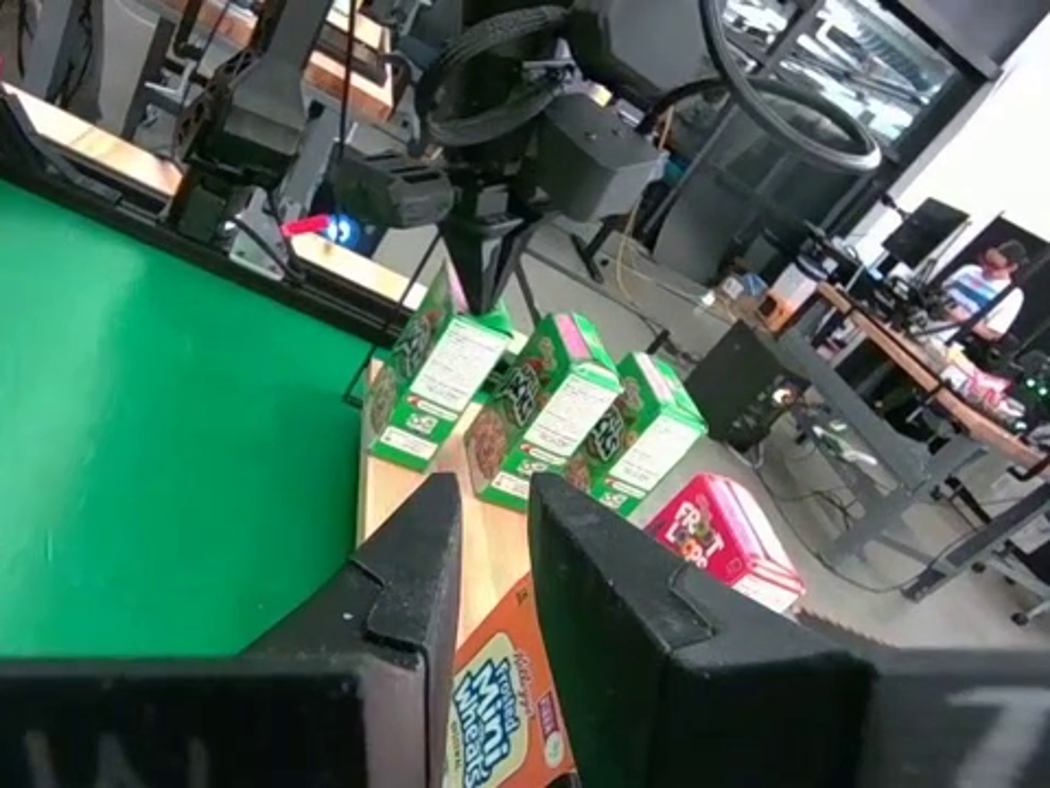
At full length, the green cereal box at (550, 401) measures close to 0.133 metres.
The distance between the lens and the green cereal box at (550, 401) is 0.446 metres.
